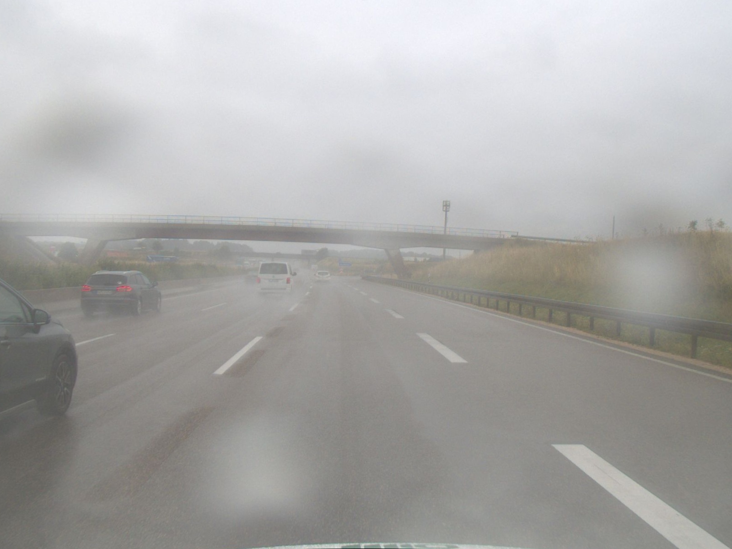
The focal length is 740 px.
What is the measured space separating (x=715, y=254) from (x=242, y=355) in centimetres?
1815

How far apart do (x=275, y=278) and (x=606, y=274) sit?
16.5m

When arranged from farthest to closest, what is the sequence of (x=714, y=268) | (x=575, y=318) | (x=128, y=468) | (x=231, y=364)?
(x=714, y=268) > (x=575, y=318) > (x=231, y=364) > (x=128, y=468)

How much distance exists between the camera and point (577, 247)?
43595mm

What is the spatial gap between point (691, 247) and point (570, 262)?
42.0 feet

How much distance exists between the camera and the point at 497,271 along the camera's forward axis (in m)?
54.8

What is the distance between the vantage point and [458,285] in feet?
204

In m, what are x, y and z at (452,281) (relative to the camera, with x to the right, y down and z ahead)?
(7.94, 0.60, 68.13)

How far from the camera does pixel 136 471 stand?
575 cm

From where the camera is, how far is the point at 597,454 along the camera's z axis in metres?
6.31

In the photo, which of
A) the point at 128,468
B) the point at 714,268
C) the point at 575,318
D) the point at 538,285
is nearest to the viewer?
the point at 128,468

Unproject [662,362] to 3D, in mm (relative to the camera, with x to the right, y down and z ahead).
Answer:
(5303, 1490, 13254)

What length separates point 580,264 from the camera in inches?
1482

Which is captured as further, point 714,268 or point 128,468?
point 714,268

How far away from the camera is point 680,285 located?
25.1m

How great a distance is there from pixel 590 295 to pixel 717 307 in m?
10.1

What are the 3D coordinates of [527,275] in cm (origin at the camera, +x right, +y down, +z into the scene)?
(983, 6, 4500)

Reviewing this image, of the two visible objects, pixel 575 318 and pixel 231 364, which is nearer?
pixel 231 364

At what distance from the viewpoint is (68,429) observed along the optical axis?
720 centimetres

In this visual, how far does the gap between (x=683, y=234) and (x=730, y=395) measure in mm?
23290

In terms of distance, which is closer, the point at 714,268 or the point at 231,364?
the point at 231,364

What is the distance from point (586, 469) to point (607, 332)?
14287mm

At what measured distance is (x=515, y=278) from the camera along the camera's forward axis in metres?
47.4
